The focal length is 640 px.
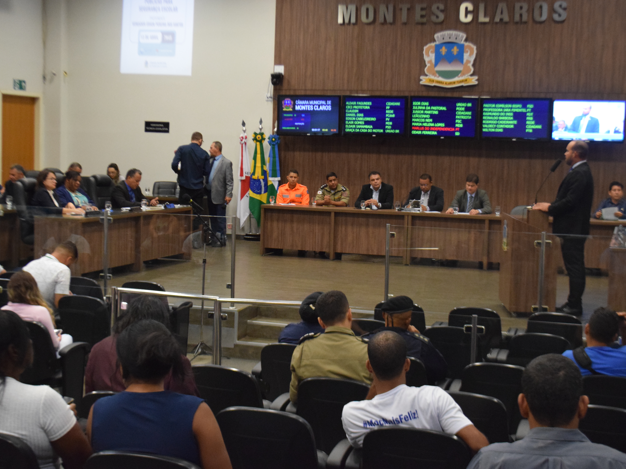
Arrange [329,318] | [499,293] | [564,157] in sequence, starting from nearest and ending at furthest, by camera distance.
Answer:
[329,318] < [499,293] < [564,157]

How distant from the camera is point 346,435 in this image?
2708mm

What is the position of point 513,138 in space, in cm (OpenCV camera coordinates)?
(287, -138, 916)

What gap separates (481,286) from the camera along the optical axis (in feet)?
18.0

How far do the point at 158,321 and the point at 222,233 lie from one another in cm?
344

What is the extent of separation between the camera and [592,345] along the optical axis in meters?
3.25

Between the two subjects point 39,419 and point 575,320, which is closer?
point 39,419

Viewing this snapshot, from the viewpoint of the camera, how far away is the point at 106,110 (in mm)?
11492

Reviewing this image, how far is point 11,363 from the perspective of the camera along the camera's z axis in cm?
207

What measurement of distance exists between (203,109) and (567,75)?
583 cm

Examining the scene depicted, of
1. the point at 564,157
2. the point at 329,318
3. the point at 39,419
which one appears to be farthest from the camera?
the point at 564,157

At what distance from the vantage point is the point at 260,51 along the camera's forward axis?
10637 millimetres

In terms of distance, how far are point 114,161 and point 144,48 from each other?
206 centimetres

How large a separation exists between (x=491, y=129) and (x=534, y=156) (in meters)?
0.82

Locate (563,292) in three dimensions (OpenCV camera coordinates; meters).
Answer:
(1.99, 0.46, 5.09)

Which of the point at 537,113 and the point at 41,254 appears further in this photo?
the point at 537,113

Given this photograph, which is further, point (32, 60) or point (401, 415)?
point (32, 60)

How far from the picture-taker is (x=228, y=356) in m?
4.80

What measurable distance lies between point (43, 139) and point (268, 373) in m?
9.76

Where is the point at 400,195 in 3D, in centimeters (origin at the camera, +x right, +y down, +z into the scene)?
(138, -62, 1006)

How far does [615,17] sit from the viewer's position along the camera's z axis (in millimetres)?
9190

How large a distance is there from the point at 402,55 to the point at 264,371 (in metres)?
7.44

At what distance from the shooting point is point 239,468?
231 cm
